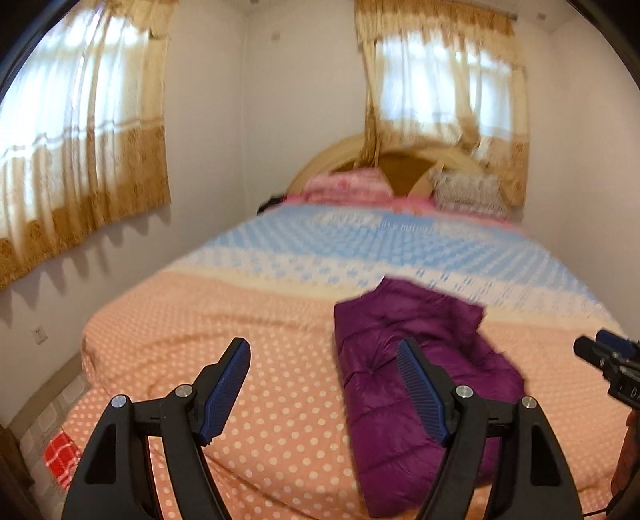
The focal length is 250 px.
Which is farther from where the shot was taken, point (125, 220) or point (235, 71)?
point (235, 71)

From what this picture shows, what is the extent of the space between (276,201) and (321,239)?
113.4cm

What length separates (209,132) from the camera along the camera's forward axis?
1424 mm

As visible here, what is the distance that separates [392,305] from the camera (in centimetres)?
33.3

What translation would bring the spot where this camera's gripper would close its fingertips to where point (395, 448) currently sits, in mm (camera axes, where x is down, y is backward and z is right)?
(115, -36, 65)

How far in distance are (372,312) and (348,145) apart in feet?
5.306

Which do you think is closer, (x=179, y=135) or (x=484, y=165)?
(x=179, y=135)

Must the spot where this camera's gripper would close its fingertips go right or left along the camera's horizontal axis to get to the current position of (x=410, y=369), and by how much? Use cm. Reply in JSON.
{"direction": "right", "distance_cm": 3.9}

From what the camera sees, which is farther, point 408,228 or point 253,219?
point 253,219

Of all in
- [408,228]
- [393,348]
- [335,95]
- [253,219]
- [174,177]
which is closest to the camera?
[393,348]

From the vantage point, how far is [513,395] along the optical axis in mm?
211

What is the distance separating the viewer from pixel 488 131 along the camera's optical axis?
48.72 inches

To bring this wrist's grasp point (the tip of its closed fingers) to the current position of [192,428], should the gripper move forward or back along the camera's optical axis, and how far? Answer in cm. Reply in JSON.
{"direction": "back", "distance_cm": 7.4}

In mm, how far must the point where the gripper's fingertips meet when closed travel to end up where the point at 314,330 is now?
272

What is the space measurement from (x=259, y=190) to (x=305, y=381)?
1961 mm

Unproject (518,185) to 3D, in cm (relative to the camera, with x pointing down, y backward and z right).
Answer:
(-66.4, -128.5, 145.9)

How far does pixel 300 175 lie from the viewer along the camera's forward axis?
181.7 cm

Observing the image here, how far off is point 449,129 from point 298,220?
126.4 centimetres

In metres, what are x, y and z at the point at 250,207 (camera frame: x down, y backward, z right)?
(-0.599, -2.079, -0.631)

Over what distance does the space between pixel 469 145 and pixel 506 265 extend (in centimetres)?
118.8

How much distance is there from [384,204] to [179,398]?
1.417m

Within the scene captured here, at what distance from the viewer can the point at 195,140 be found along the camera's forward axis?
1.331 meters

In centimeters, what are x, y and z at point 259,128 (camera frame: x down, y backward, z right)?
(-122.0, -174.0, -51.5)

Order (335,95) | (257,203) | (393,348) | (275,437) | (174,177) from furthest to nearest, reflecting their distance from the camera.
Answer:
1. (257,203)
2. (335,95)
3. (174,177)
4. (393,348)
5. (275,437)

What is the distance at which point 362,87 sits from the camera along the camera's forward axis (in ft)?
4.545

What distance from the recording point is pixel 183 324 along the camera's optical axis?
0.399m

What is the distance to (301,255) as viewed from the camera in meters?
0.687
